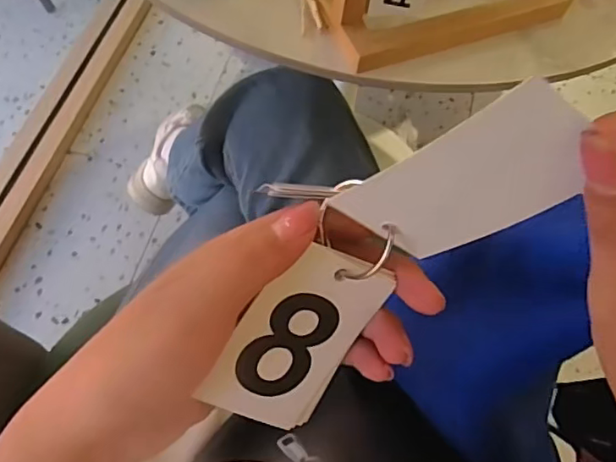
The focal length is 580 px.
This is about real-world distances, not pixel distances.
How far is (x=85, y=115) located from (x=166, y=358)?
47.94 inches

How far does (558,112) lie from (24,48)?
5.020 ft

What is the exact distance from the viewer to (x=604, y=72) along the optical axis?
153.4 cm

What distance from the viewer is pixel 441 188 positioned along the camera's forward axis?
17.0 centimetres

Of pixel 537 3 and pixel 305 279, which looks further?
pixel 537 3

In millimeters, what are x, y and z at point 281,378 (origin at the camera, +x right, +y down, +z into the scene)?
(-10, 57, 222)

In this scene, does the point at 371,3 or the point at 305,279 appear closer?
the point at 305,279

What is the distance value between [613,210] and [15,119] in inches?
54.33

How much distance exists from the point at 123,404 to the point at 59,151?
114.9 cm

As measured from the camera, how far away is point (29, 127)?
120.6 cm

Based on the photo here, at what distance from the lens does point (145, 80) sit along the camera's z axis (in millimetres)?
1372

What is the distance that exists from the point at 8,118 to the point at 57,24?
1.059ft

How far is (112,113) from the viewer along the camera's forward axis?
4.345 ft

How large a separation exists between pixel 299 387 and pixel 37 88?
1348 millimetres

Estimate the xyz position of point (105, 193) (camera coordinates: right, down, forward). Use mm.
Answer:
(-437, -81, 1241)

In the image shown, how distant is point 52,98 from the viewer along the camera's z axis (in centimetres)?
124.1

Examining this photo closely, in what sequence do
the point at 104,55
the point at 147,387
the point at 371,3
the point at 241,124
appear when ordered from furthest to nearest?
the point at 104,55, the point at 241,124, the point at 371,3, the point at 147,387

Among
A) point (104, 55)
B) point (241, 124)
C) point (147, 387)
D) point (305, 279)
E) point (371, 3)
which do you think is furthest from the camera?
point (104, 55)

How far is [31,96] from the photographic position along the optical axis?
1.333 metres

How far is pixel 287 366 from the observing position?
0.221 metres

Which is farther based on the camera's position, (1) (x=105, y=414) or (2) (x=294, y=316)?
(2) (x=294, y=316)

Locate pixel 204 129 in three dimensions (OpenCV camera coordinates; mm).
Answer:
(-103, -101, 576)

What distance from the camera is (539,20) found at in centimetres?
49.0
